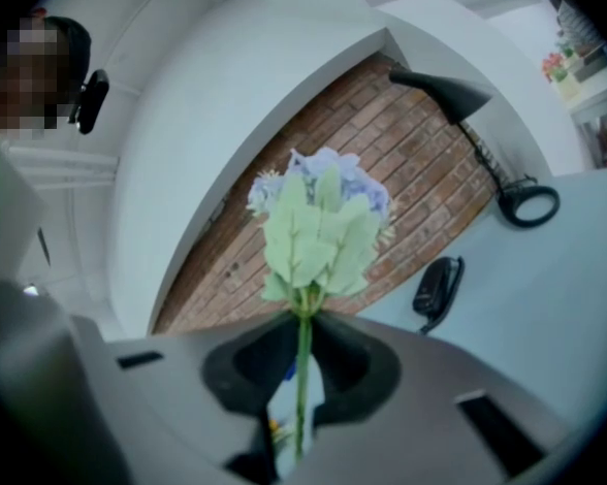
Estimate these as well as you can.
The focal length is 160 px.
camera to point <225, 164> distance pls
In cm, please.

approximately 43.1cm

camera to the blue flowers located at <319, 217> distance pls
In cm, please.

approximately 10.6cm

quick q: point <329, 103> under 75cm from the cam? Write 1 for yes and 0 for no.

1

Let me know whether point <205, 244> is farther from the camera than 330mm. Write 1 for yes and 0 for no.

1

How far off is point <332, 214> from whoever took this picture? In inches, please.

approximately 4.2in

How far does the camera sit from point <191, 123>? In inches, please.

approximately 18.1in

